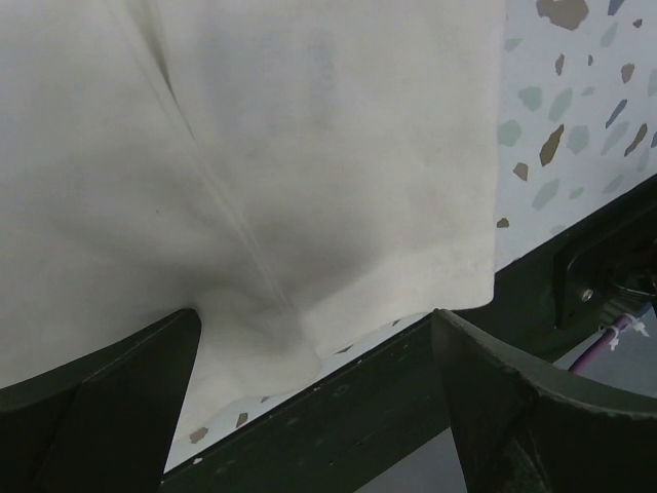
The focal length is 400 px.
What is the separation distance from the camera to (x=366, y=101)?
0.463ft

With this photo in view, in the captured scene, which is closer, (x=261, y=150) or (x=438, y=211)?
(x=261, y=150)

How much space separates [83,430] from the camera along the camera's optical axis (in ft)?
0.258

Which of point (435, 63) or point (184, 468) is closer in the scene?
point (435, 63)

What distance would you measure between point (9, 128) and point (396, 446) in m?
0.256

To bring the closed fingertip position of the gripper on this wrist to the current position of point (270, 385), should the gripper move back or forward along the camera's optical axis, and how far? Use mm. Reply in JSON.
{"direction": "forward", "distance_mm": 33}

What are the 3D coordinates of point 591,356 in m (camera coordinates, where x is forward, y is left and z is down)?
(0.318, -0.206, 0.086)

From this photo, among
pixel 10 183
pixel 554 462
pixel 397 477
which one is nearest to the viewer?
pixel 554 462

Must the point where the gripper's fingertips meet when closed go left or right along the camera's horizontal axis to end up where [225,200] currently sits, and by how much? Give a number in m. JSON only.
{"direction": "left", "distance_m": 0.029}

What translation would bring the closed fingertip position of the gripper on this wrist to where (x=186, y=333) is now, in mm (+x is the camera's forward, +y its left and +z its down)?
(-14, 42, 4)

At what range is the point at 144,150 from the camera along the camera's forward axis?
4.60 inches

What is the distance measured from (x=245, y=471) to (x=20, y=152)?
178 millimetres

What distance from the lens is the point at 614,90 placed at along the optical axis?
0.198 m

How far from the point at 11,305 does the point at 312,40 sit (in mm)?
123

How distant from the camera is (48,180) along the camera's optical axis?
110 mm

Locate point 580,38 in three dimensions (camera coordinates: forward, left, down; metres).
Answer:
(0.172, -0.107, -0.092)

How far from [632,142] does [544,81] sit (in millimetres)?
96

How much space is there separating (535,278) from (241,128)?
0.203 meters

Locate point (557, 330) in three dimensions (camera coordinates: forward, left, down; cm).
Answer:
(28.6, -16.1, 5.8)

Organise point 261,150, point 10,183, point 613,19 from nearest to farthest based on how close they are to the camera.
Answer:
1. point 10,183
2. point 261,150
3. point 613,19

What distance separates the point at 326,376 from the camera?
203 millimetres

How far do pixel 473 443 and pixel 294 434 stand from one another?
130 millimetres

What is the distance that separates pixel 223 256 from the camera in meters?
0.145

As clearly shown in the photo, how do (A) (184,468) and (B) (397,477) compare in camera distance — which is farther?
(B) (397,477)

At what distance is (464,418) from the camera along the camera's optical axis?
0.364 feet

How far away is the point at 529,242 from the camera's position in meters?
0.228

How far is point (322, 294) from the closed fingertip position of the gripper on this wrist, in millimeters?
27
